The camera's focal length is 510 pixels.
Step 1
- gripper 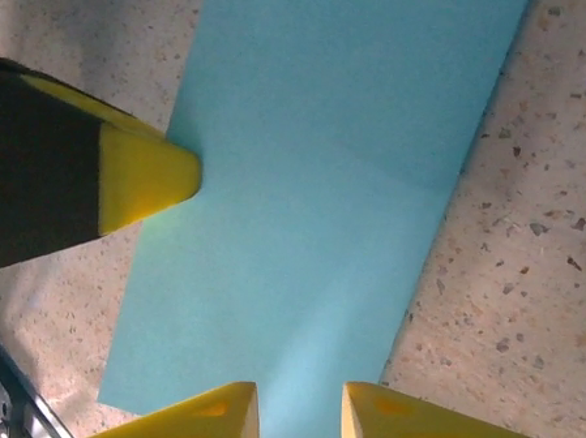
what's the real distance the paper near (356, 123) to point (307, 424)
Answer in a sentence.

The actual distance between the paper near (356, 123) and point (307, 424) is close to 4 inches.

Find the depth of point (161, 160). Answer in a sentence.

In this image, the depth of point (161, 160) is roughly 7 inches.

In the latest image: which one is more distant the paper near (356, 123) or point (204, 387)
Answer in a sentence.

Looking at the paper near (356, 123) and point (204, 387), the one further back is point (204, 387).

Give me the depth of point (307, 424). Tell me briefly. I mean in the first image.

The range from the camera to point (307, 424) is 7 inches.

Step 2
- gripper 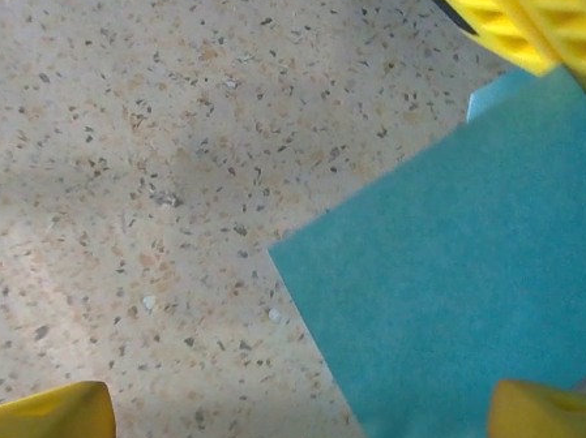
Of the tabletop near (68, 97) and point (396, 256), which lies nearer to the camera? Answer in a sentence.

Comparing how far the tabletop near (68, 97) and point (396, 256) are from the camera, the nearer is point (396, 256).

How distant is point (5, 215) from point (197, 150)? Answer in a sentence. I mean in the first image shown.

Measured in 3D, the distance from point (197, 150) to point (5, 215) is 3 inches.

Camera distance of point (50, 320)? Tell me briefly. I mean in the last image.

Measured from the camera, point (50, 320) is 7 inches away.

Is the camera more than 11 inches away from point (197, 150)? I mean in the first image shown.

no

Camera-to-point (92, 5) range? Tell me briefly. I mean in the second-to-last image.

Measured from the camera, point (92, 5) is 10 inches away.

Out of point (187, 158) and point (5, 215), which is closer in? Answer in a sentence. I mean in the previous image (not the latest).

Between point (187, 158) and point (5, 215), the one more in the foreground is point (5, 215).

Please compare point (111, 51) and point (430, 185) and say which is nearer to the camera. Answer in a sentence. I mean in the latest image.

Of point (111, 51) and point (430, 185), the camera is closer to point (430, 185).

